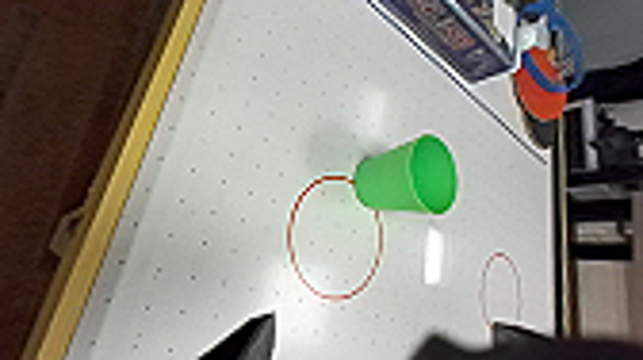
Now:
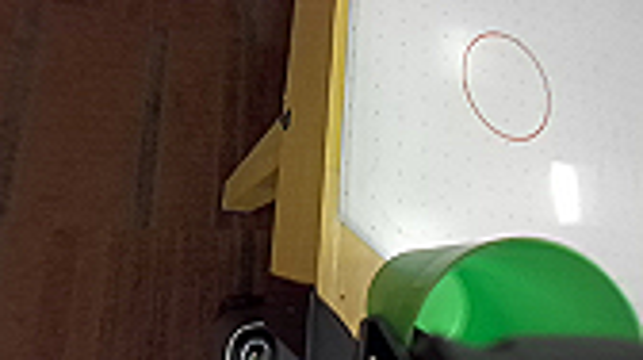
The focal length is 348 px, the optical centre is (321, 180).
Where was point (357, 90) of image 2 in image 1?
[145, 238]
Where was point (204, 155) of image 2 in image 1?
[47, 176]
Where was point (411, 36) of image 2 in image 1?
[241, 172]
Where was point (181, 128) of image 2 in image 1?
[23, 138]
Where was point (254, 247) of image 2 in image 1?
hidden
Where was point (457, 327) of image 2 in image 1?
out of view
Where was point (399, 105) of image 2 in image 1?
[201, 258]
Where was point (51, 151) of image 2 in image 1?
out of view
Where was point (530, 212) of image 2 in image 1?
out of view
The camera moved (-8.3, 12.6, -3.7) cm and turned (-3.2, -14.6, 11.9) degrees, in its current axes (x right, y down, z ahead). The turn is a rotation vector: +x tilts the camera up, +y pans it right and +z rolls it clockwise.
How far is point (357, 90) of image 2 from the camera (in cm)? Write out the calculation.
In image 1: (145, 238)
Lens distortion: small
Without the rotation = (145, 238) rotated by (3.2, 14.6, -11.9) degrees = (258, 237)
Disparity in y = 237 - 90 = 147 px
Pixels from centre = 237 - 180 = 57 px
Depth = (focal length · move down - pixels from centre · move ahead) / disparity = (348 · 12.6 - 57 · (-3.7)) / 147 = (4384.8 - (-210.9)) / 147 = 4595.7 / 147 = 31.3 cm
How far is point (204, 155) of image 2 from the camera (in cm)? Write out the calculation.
In image 1: (47, 176)
Lens distortion: small
Without the rotation = (47, 176) rotated by (3.2, 14.6, -11.9) degrees = (171, 199)
Disparity in y = 199 - 155 = 44 px
Pixels from centre = 199 - 180 = 19 px
Depth = (focal length · move down - pixels from centre · move ahead) / disparity = (348 · 12.6 - 19 · (-3.7)) / 44 = (4384.8 - (-70.3)) / 44 = 4455.1 / 44 = 101.3 cm
